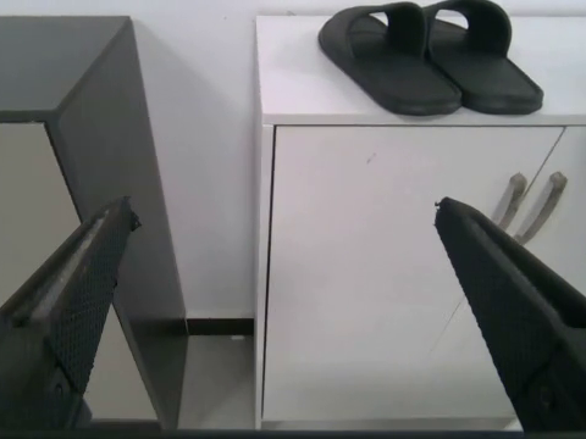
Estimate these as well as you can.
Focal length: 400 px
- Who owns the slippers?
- Can't tell from the photo.
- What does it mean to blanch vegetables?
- Boil briefly, then cool in ice water.
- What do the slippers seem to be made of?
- They seem to be made of rubber or foam.
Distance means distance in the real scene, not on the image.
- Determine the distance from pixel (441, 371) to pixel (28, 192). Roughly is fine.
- About 470mm.
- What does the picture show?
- A gripper's two dark jaws frame a white cabinet with a pair of black slippers on top, next to a grey cabinet on the left.
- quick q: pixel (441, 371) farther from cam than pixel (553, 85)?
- Yes.
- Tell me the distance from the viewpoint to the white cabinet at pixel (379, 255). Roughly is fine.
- About 353mm.
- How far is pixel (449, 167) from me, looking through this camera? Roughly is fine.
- About 303mm.
